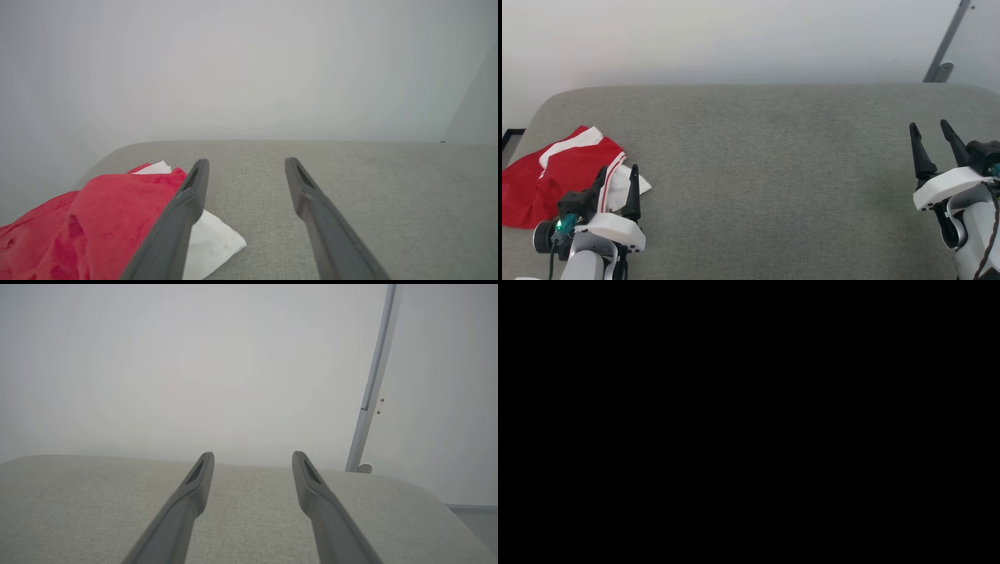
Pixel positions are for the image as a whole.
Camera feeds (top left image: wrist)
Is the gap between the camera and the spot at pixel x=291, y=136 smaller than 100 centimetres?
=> yes
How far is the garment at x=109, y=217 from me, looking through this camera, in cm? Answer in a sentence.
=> The range from the camera to the garment at x=109, y=217 is 17.4 centimetres.
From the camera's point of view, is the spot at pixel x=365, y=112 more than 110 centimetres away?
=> no
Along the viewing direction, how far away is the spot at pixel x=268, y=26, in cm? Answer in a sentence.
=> The range from the camera to the spot at pixel x=268, y=26 is 48.1 centimetres.
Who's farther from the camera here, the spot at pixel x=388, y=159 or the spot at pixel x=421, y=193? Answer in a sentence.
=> Comparing the spot at pixel x=388, y=159 with the spot at pixel x=421, y=193, the object at greater depth is the spot at pixel x=388, y=159.
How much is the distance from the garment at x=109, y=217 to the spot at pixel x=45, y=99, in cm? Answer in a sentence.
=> A string stretched from the garment at x=109, y=217 to the spot at pixel x=45, y=99 would measure 63.9 centimetres.
